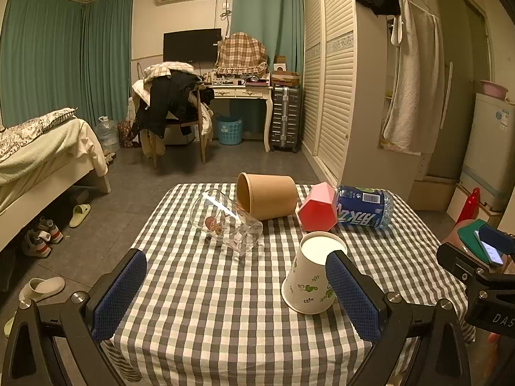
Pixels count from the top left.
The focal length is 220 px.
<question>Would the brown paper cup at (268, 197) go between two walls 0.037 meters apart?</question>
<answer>no</answer>
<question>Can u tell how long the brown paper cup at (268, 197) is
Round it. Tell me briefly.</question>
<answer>About 0.11 meters.</answer>
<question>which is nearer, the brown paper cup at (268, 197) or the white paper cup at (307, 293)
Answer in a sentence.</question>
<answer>It looks like the white paper cup is nearer.</answer>
